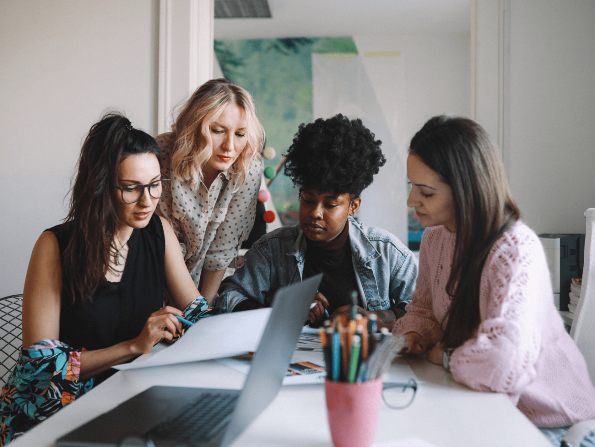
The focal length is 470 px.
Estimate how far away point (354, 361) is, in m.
0.574
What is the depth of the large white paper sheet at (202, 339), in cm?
96.9
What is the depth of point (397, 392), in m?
0.787
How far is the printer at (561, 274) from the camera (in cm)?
199.3
